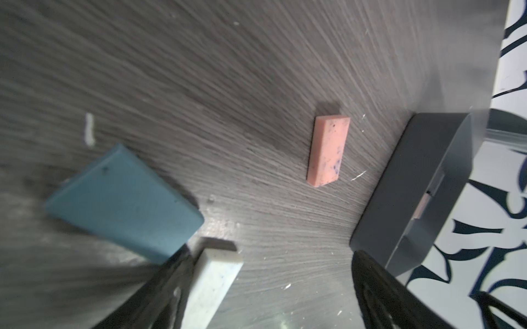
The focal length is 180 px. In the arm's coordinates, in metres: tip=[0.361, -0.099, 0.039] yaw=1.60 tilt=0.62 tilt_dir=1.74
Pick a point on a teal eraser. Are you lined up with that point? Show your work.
Teal eraser: pixel (122, 200)
Where the gripper would land, going straight down: (244, 232)
Error right in the image ≈ -0.050 m
Error up in the image ≈ 0.047 m
Image right, in the arm's axes = (cos(yaw), sin(yaw)) = (cos(1.60), sin(1.60)) = (-0.029, 1.000)
Image up, in the arm's axes = (-sin(yaw), cos(yaw)) = (-1.000, -0.029)
Move = error right · image right + error up · image up = -0.050 · (-0.029, 1.000) + 0.047 · (-1.000, -0.029) = (-0.046, -0.051) m
Goal = tip + move = (0.361, -0.099) + (-0.046, -0.051) = (0.315, -0.150) m
Length of the move = √((-0.046)² + (-0.051)²) = 0.069 m
Lined up (within 0.02 m)? 0.069 ≥ 0.02, so no
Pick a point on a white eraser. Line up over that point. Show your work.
White eraser: pixel (210, 288)
Where the gripper would land, going straight down: (244, 232)
Error right in the image ≈ -0.027 m
Error up in the image ≈ -0.017 m
Image right, in the arm's axes = (cos(yaw), sin(yaw)) = (cos(1.60), sin(1.60)) = (-0.029, 1.000)
Image up, in the arm's axes = (-sin(yaw), cos(yaw)) = (-1.000, -0.029)
Move = error right · image right + error up · image up = -0.027 · (-0.029, 1.000) + (-0.017) · (-1.000, -0.029) = (0.018, -0.027) m
Goal = tip + move = (0.361, -0.099) + (0.018, -0.027) = (0.379, -0.126) m
Length of the move = √(0.018² + (-0.027)²) = 0.032 m
Lined up to begin with (within 0.02 m)? 0.032 ≥ 0.02, so no
